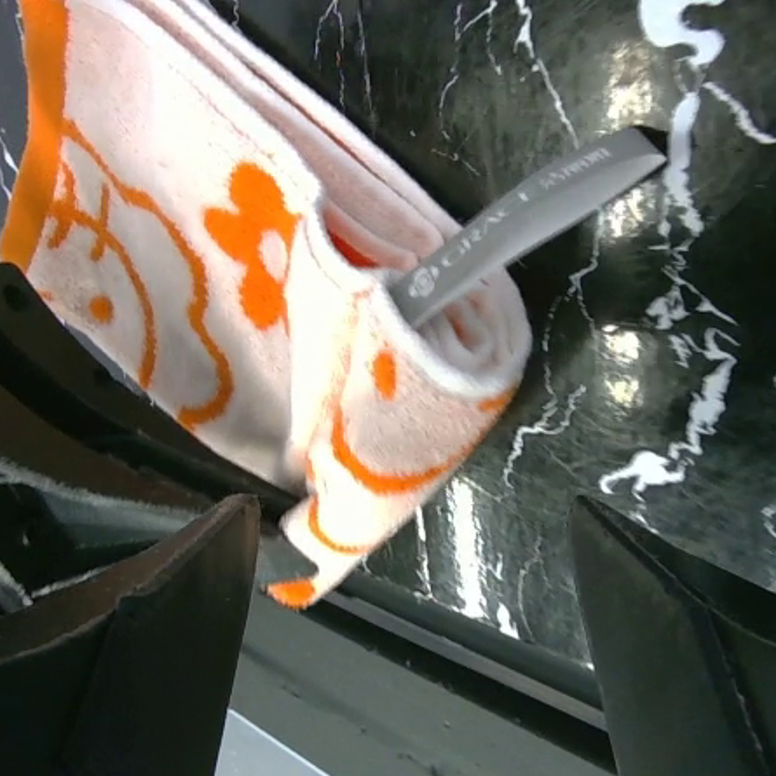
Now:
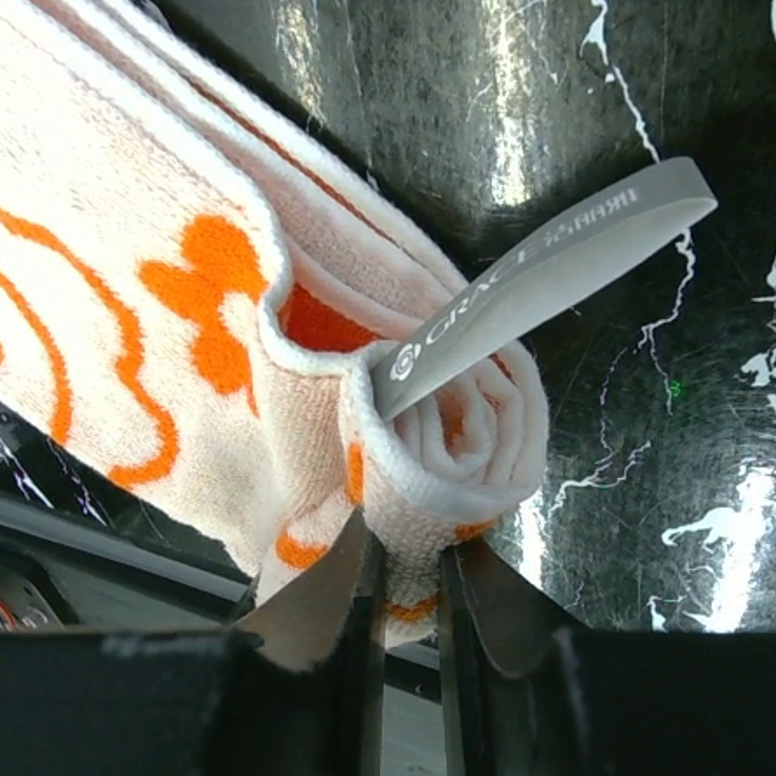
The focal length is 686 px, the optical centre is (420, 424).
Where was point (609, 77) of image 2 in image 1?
[535, 67]
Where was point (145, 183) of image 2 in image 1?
[214, 153]
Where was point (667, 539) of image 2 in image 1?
[605, 487]
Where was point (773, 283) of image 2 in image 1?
[664, 233]
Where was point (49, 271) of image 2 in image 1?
[145, 230]
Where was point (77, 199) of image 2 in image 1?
[168, 168]
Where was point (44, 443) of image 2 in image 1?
[130, 402]
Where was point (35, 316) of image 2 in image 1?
[131, 270]
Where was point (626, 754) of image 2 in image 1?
on the gripper
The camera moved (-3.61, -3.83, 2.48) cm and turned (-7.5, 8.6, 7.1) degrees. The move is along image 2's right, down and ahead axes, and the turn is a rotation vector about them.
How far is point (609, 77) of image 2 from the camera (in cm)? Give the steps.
Match in image 1: (535, 67)
Lens distortion: small
With the camera's turn undone = (535, 67) rotated by (7.5, -8.6, -7.1) degrees = (382, -58)
Shift in x = 382 − 609 = -227 px
Pixels from centre = 382 − 420 = -38 px
Depth = (focal length × move right − pixels from centre × move ahead) / shift = (686 × (-3.61) − (-38) × 2.48) / (-227) = (-2476.46 − (-94.24)) / (-227) = -2382.22 / (-227) = 10.5 cm
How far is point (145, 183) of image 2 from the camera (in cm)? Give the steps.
Match in image 1: (214, 153)
Lens distortion: small
With the camera's turn undone = (214, 153) rotated by (7.5, -8.6, -7.1) degrees = (35, 59)
Shift in y = 59 − 183 = -124 px
Pixels from centre = 59 − 424 = -365 px
Depth = (focal length × move down − pixels from centre × move ahead) / shift = (686 × (-3.83) − (-365) × 2.48) / (-124) = (-2627.38 − (-905.2)) / (-124) = -1722.18 / (-124) = 13.9 cm
